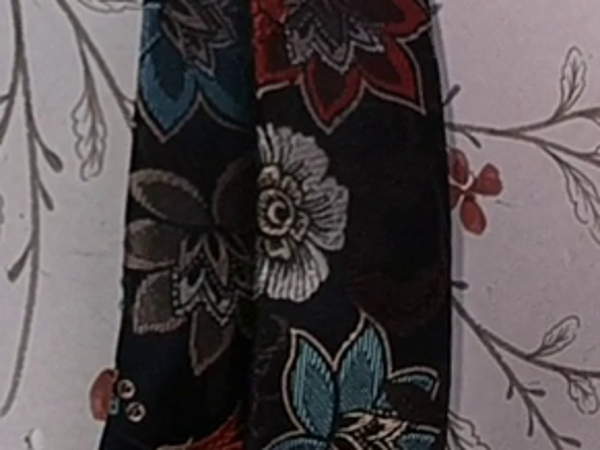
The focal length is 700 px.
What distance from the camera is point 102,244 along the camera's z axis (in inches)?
4.14

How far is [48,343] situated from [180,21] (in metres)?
0.053

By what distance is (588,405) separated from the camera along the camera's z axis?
0.407ft

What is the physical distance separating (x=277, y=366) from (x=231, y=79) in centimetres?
4.3

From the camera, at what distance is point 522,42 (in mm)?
128

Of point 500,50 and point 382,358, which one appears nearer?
point 382,358

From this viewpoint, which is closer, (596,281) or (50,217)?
(50,217)

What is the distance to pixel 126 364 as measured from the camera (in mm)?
95

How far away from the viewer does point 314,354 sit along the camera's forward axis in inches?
3.96

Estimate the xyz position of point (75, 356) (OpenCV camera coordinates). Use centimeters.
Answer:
(-3.4, 2.0, 10.2)

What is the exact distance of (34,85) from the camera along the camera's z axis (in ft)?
0.343

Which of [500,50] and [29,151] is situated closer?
[29,151]

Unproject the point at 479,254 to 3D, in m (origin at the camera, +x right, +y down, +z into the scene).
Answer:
(0.031, 0.005, 0.121)

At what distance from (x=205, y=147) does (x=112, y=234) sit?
0.020m

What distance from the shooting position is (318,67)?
105mm

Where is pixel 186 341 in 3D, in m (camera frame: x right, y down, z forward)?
(-0.016, 0.016, 0.097)

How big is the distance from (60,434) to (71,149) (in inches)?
1.75

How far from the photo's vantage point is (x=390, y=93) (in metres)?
0.106

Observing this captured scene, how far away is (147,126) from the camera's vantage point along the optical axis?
9.9 cm

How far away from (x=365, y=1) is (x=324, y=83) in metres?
0.017
